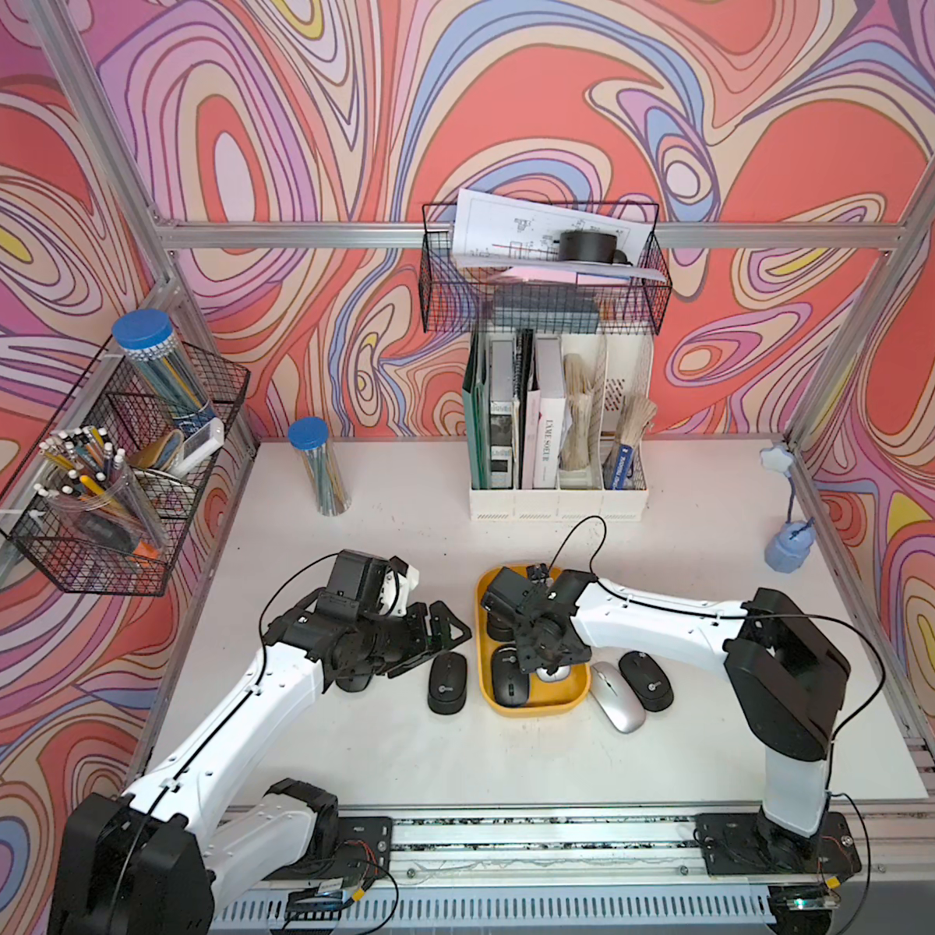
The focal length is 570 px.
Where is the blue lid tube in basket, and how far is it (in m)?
(147, 338), 0.704 m
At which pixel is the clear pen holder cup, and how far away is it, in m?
(82, 469), 0.610 m
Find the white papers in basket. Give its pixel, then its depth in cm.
(487, 227), 86.8 cm
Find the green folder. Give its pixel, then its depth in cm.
(477, 397), 88.5 cm
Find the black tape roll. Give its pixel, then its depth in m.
(575, 246), 0.842 m
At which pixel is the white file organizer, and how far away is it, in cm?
(559, 425), 96.4 cm
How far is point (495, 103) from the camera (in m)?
0.799
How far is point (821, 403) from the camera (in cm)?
117.5
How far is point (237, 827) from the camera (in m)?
0.553
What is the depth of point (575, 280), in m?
0.810
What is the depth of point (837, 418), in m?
1.125
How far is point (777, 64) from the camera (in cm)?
76.4
